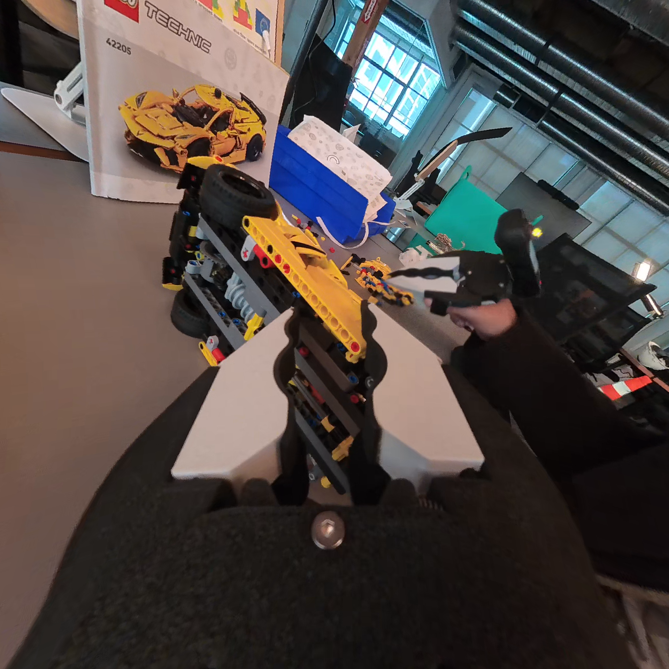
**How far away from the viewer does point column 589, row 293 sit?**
1071 millimetres

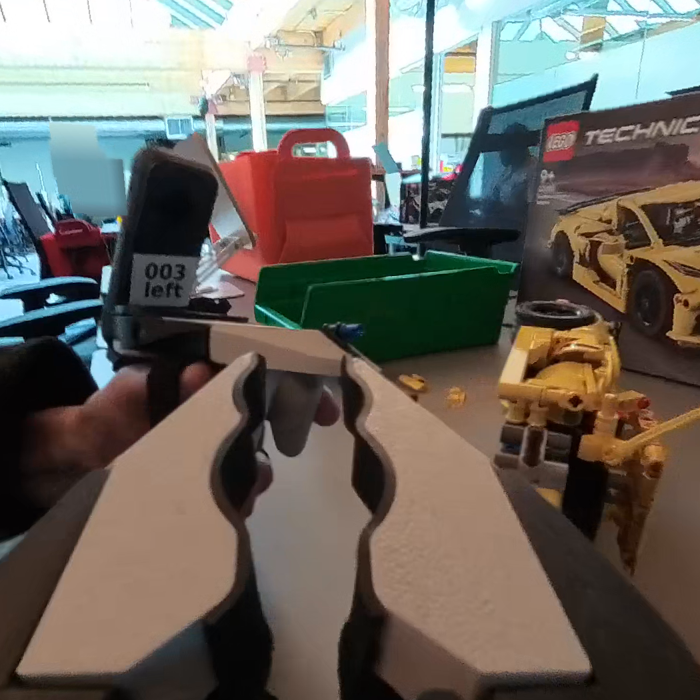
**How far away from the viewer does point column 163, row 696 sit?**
58 millimetres

